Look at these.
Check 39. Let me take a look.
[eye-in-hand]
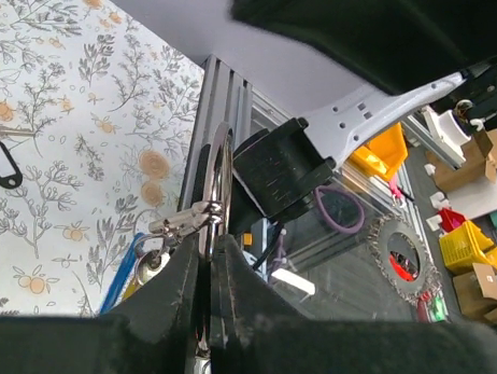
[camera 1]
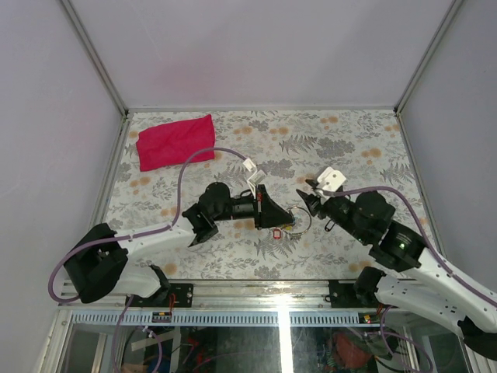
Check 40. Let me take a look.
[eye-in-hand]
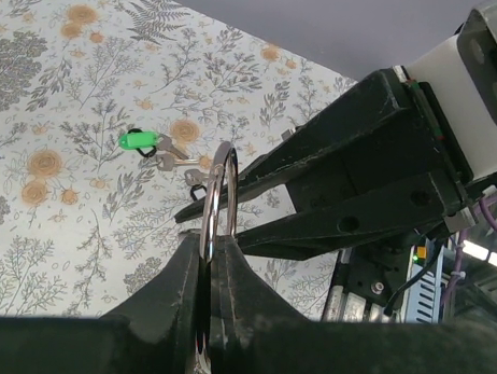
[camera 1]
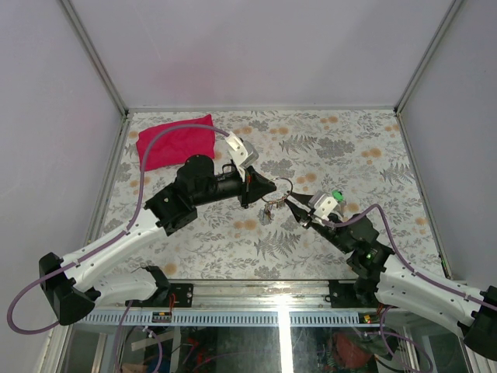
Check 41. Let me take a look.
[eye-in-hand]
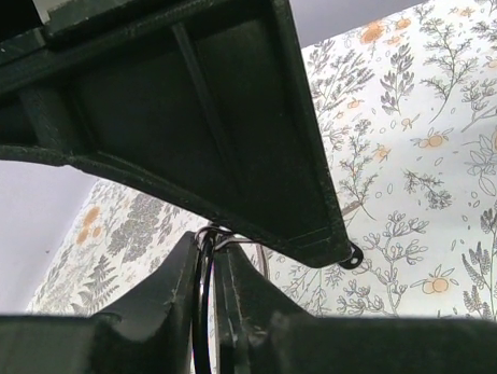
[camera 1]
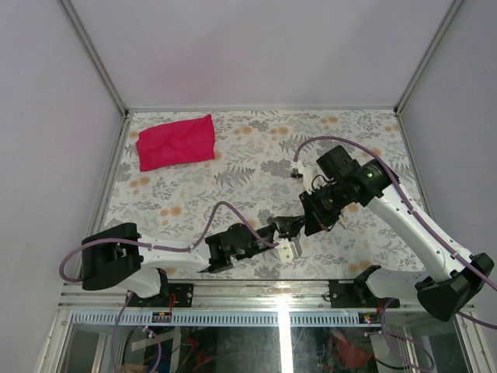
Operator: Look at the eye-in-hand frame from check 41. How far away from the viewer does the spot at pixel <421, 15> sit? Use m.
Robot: Roughly 0.506 m from the viewpoint.
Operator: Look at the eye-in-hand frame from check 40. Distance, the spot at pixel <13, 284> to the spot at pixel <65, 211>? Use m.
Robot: Around 0.095 m, point to point.
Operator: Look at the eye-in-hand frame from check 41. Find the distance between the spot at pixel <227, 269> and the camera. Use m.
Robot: Close to 0.106 m.
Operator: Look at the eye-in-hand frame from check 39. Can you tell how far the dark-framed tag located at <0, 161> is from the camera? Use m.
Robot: I'd say 0.337 m.
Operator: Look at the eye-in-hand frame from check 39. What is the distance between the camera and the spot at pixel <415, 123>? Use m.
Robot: Its depth is about 1.283 m.
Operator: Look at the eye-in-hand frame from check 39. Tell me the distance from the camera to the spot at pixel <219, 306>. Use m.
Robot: The camera is 0.083 m from the spot at pixel <219, 306>.
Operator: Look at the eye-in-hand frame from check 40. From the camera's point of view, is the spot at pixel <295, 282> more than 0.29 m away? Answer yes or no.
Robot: Yes
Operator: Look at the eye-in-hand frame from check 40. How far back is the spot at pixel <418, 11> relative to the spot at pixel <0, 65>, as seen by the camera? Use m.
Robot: About 0.113 m further away.
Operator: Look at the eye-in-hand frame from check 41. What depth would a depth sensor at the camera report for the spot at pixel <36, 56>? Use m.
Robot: Around 0.087 m.
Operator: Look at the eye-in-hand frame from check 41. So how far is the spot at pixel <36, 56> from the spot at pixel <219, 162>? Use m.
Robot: About 0.049 m.
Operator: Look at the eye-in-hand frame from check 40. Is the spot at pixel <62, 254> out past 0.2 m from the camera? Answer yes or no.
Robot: Yes
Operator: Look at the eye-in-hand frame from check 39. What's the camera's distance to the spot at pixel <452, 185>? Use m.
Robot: Roughly 4.545 m.
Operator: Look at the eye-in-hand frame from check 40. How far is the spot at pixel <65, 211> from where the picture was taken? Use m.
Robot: That's 0.458 m.
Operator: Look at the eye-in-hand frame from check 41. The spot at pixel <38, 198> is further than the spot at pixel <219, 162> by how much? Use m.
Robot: Approximately 0.607 m.
